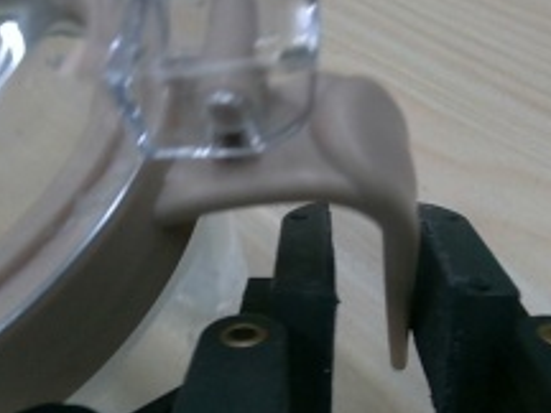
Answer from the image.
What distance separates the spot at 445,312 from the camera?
The spot at 445,312 sits about 7.5 cm away.
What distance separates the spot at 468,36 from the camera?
The spot at 468,36 sits about 19.8 cm away.
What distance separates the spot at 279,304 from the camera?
The spot at 279,304 sits about 7.4 cm away.
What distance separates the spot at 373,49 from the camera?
The spot at 373,49 sits about 19.8 cm away.
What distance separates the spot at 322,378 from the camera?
The spot at 322,378 sits about 7.6 cm away.
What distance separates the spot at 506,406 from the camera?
The spot at 506,406 sits about 7.0 cm away.
